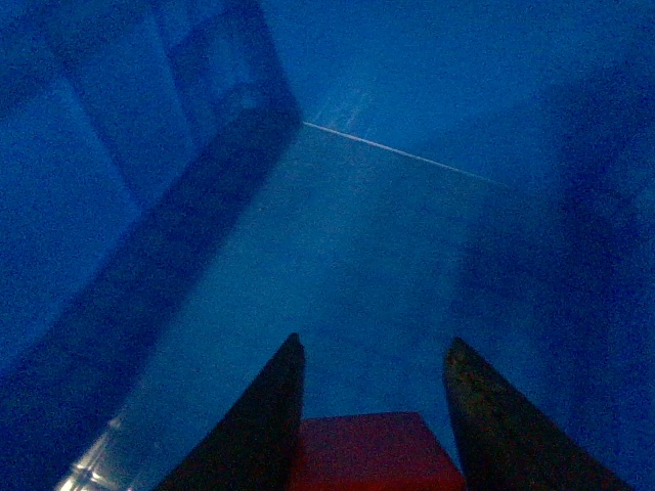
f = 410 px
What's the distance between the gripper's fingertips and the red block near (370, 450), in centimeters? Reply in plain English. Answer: From the fingertips, the distance to the red block near (370, 450) comes to 3 centimeters.
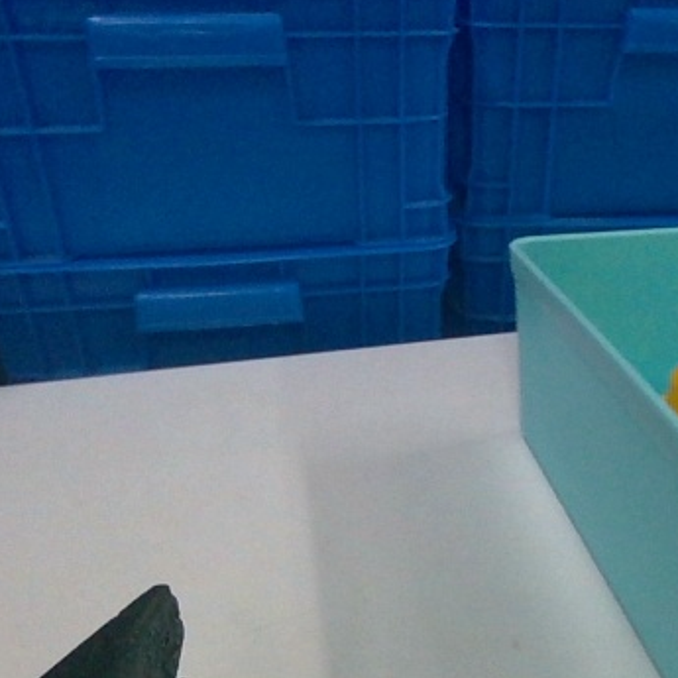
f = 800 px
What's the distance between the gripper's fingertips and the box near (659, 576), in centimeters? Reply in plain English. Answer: From the fingertips, the distance to the box near (659, 576) comes to 18 centimeters.
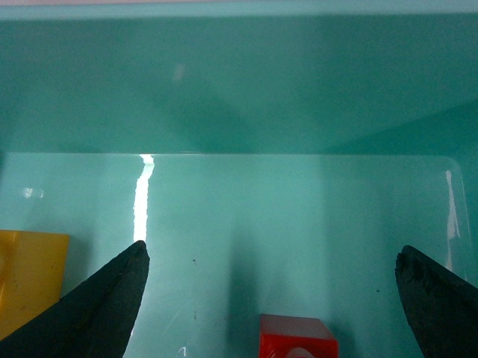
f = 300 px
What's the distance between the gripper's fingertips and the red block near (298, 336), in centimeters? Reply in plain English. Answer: From the fingertips, the distance to the red block near (298, 336) comes to 4 centimeters.
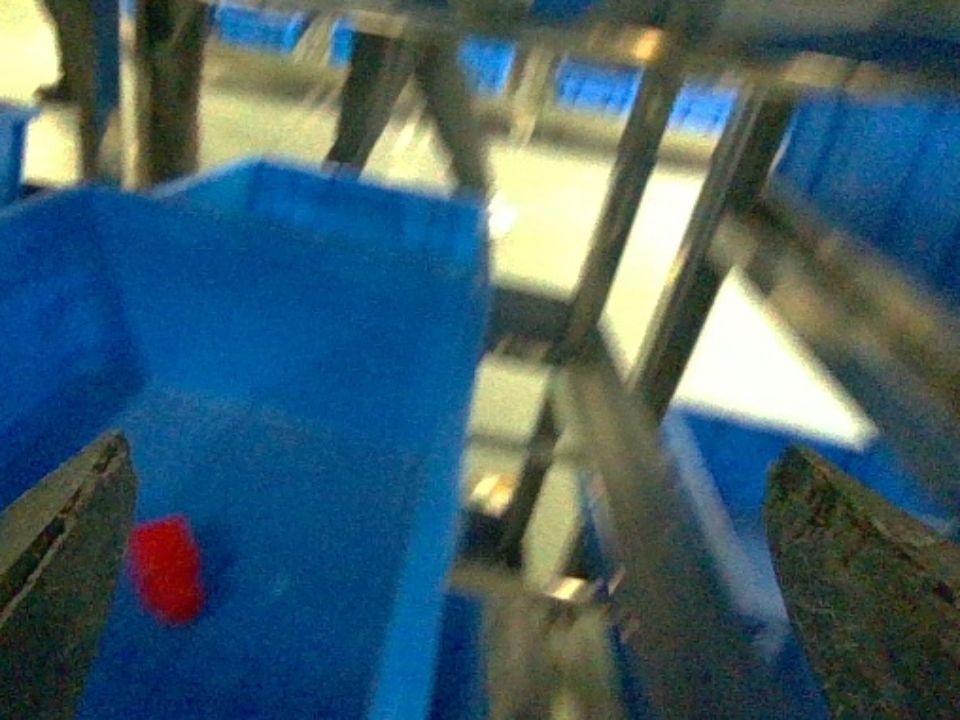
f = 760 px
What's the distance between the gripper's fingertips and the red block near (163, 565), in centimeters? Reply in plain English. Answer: From the fingertips, the distance to the red block near (163, 565) comes to 37 centimeters.
